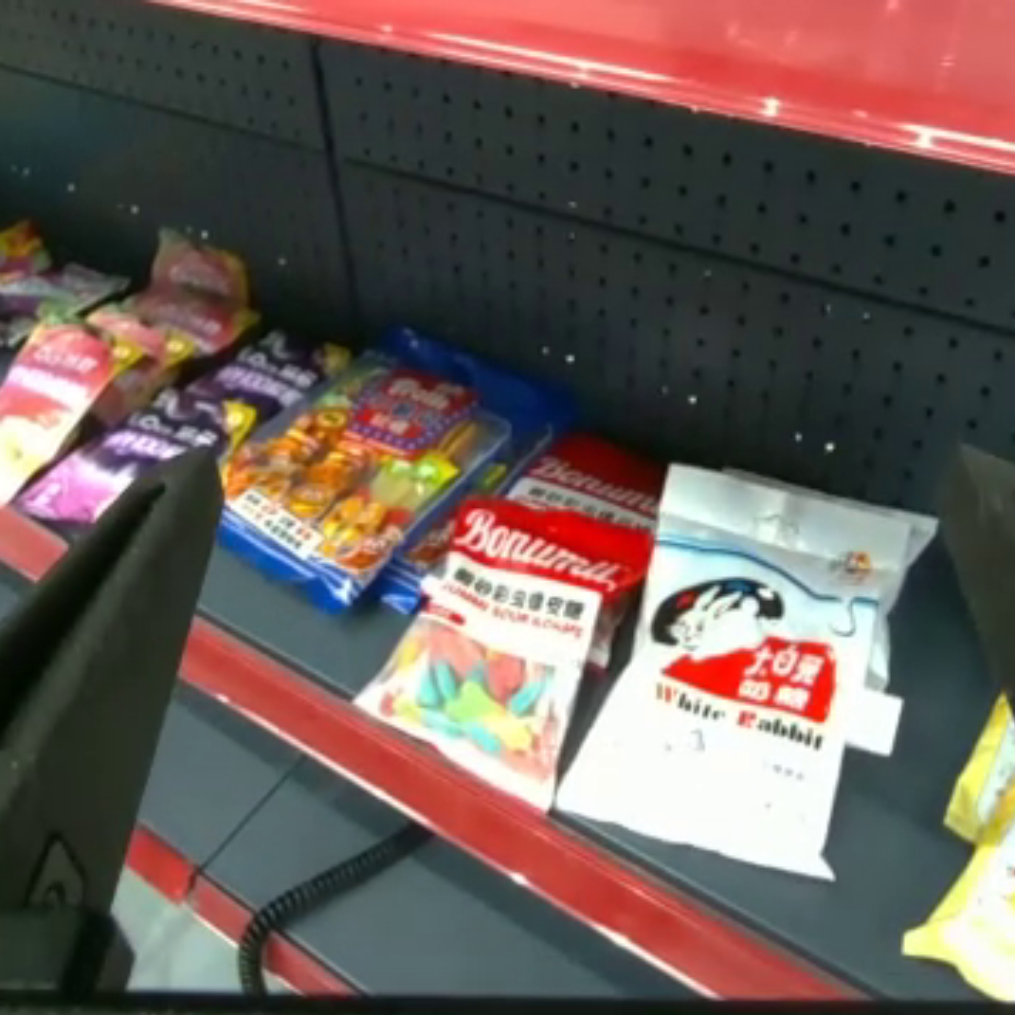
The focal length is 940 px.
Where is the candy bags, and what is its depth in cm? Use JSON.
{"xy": [507, 595], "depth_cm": 55.2}
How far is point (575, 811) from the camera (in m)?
0.490
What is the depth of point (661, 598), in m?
0.536
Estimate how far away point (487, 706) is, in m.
0.521
